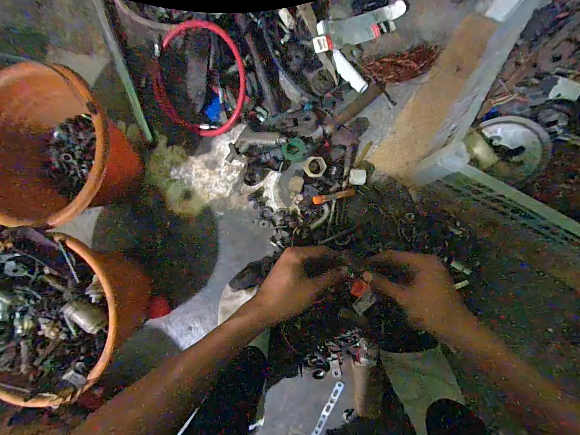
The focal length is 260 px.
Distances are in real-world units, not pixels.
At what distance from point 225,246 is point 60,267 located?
0.248 metres

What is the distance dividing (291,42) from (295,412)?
675 mm

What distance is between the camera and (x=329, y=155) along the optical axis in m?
0.469

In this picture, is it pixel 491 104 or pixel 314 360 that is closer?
pixel 491 104

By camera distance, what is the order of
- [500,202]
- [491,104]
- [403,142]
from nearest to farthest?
[491,104] → [500,202] → [403,142]

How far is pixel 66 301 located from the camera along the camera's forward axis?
0.362m

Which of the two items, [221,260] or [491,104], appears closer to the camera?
[491,104]

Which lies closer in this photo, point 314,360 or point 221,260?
point 314,360

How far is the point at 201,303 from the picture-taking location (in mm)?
514

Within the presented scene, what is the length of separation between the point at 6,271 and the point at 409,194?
62.1 cm

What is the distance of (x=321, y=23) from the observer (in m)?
0.460

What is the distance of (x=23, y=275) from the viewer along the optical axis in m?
0.365

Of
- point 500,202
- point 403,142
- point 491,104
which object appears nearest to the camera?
point 491,104

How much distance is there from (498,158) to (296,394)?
50.3cm

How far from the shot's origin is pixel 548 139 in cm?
33.0

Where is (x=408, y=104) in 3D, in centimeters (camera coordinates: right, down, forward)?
(20.9, -20.1, 46.9)

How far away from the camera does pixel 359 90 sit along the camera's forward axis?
0.476 m

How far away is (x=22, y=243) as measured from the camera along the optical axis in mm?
360

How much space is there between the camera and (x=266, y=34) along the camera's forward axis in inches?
18.33

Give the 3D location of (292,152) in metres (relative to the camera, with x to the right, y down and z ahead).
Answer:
(0.005, -0.118, 0.476)

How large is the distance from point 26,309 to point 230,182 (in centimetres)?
35.4

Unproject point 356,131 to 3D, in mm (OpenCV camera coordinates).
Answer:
(119, -155, 476)

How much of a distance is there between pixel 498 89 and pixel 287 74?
32.3 centimetres
